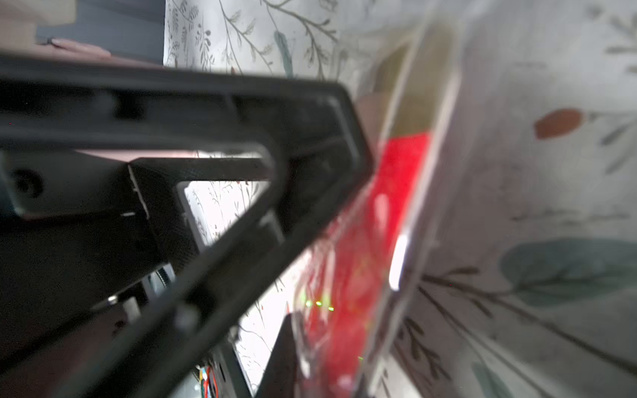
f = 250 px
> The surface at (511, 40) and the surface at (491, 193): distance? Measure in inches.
1.4 inches
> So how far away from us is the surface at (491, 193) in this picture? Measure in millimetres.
67 millimetres
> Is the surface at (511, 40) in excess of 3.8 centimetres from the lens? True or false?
True
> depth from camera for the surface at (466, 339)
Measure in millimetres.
77 millimetres
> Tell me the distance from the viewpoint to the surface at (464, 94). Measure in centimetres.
6.8 centimetres
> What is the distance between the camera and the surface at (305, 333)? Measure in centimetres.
9.0 centimetres
